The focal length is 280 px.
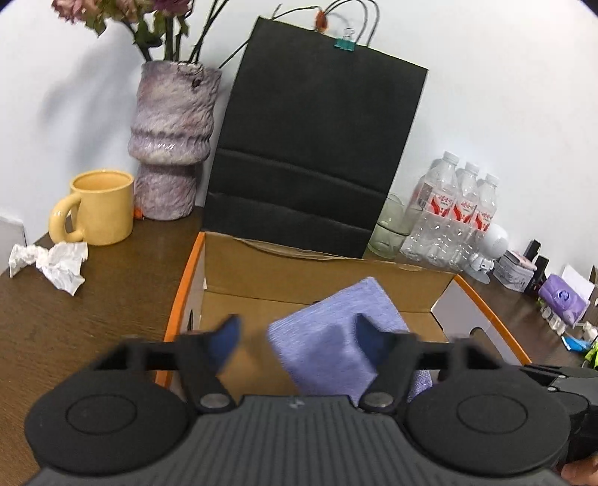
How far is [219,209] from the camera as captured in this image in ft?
1.29

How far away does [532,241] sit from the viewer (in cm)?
59.9

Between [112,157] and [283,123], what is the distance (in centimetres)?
36.2

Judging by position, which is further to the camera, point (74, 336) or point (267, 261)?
point (267, 261)

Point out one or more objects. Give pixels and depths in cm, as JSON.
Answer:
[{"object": "yellow mug", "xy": [101, 208], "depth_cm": 28.0}]

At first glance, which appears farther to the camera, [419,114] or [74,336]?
[419,114]

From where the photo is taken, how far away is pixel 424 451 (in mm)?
41

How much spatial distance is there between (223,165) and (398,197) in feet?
1.14

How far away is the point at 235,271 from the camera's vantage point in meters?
0.29

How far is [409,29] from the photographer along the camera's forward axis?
0.36m

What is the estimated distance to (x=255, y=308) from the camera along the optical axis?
0.29 m

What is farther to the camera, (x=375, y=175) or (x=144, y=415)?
(x=375, y=175)

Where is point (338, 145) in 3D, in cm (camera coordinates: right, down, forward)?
(5.6, -14.6, 36.6)

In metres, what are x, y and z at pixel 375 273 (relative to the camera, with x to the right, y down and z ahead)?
(0.091, 0.027, 0.318)

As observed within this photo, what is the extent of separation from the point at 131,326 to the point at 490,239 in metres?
0.67

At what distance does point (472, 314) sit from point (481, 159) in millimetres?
383

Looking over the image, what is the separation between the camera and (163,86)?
29.3 cm

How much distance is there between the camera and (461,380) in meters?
0.06
